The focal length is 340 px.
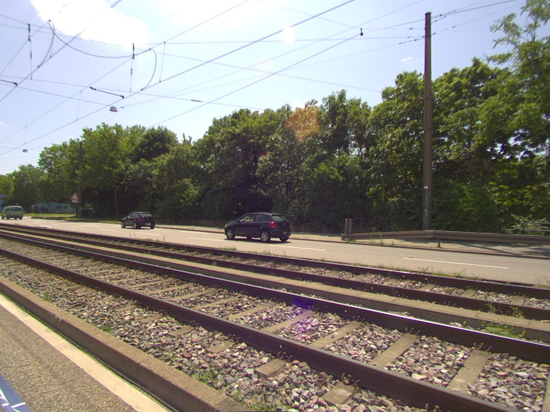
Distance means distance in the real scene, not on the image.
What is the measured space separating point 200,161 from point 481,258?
30084 millimetres

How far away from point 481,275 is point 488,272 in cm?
59

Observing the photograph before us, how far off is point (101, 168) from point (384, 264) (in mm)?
52353

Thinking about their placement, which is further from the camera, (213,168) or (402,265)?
(213,168)

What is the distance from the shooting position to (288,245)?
51.5ft

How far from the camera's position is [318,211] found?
76.5 ft

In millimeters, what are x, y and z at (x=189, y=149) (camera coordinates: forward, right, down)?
(41236, -10375, -6643)

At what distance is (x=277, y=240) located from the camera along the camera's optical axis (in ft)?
52.5

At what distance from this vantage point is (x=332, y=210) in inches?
878

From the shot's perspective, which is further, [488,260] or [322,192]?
[322,192]

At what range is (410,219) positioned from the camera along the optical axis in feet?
68.8

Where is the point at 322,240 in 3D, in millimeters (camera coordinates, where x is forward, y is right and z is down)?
(19668, 2674, 1890)

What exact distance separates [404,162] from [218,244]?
38.0ft

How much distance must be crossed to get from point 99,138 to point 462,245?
50.8 metres

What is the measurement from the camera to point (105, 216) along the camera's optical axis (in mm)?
57656

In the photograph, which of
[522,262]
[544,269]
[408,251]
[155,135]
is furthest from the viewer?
[155,135]

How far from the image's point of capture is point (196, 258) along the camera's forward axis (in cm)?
1087

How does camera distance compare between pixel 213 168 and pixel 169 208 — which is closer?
pixel 213 168

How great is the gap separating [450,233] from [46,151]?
75.4 m

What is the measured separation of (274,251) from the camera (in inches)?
561

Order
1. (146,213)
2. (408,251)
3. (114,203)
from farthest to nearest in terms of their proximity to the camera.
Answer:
(114,203) → (146,213) → (408,251)

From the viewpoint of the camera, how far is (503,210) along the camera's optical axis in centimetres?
1758

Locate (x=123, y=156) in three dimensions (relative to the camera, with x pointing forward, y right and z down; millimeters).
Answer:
(50923, -22940, -7228)
